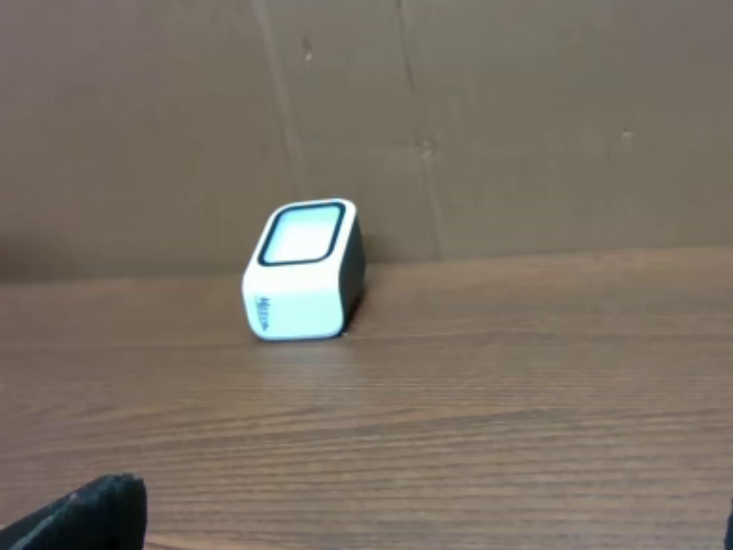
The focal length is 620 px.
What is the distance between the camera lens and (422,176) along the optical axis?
24.42 inches

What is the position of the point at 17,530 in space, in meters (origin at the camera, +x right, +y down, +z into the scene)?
(-0.041, 0.030, 0.077)

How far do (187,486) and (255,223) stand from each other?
1.208 feet

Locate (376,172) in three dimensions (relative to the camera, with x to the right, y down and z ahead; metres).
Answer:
(0.013, -0.105, 0.637)

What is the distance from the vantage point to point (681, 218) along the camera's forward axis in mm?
548

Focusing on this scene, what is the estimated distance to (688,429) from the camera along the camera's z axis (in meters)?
0.343

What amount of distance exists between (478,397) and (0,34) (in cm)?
66.6

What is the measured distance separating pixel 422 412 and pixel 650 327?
0.191m

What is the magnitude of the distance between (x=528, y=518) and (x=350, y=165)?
42.0 centimetres

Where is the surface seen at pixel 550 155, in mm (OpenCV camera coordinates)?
(176, -113, 567)

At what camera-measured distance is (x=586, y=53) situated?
20.45 inches

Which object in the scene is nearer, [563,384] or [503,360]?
[563,384]

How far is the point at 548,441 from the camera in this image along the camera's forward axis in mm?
362

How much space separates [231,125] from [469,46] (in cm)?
26.8

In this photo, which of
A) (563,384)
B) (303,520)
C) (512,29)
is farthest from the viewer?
(512,29)

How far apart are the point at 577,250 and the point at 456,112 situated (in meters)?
0.182

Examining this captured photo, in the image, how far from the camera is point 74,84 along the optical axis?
71.9cm

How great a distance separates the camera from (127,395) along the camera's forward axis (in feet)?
1.723

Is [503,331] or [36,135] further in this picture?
[36,135]

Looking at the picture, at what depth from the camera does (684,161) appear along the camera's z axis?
1.727ft

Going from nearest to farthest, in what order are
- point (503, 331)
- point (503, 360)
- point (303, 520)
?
point (303, 520) → point (503, 360) → point (503, 331)

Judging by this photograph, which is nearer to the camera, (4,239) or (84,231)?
(84,231)

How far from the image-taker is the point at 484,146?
1.918ft
